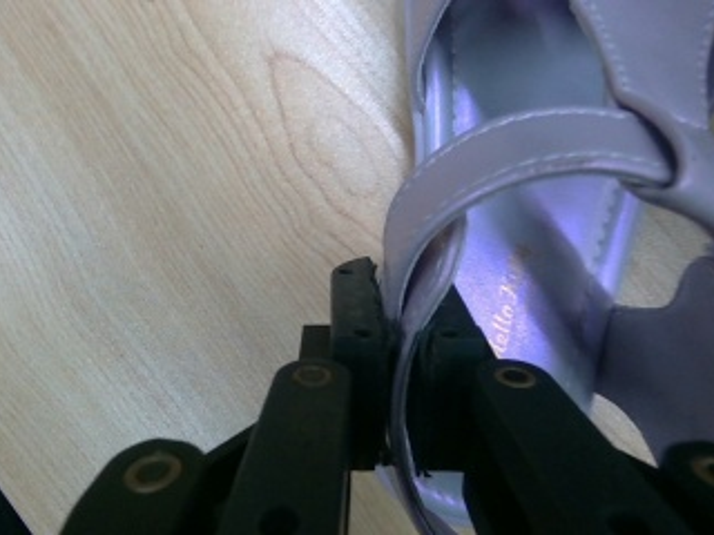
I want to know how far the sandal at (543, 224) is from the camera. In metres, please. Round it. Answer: 0.11 metres
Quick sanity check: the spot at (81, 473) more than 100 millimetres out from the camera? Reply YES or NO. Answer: YES
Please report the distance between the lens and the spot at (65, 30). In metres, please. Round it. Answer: 0.13 metres
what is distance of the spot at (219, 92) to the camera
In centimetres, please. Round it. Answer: 13 centimetres
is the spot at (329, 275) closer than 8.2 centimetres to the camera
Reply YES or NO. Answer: NO
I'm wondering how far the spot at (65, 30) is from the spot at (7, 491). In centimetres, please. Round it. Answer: 13 centimetres
